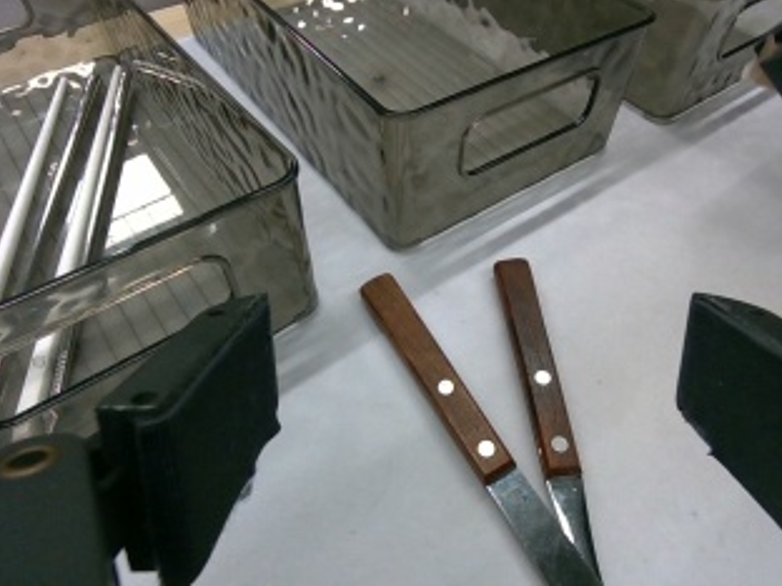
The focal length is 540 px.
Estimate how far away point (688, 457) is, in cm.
19.8
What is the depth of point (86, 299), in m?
0.152
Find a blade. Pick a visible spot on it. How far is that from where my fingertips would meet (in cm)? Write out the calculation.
Where the fingertips would meet: at (485, 317), depth ~ 11.2 cm
Blade: at (560, 562), depth ~ 16.9 cm
Forward = object depth - fingertip depth = 16.9 - 11.2 = 5.7 cm
Right of the fingertips ~ 2.9 cm
Down from the fingertips ~ 8.0 cm
Straight-line distance = sqrt(forward**2 + right**2 + down**2) = sqrt(5.7**2 + 2.9**2 + 8.0**2) = 10.2 cm
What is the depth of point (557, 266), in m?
0.254
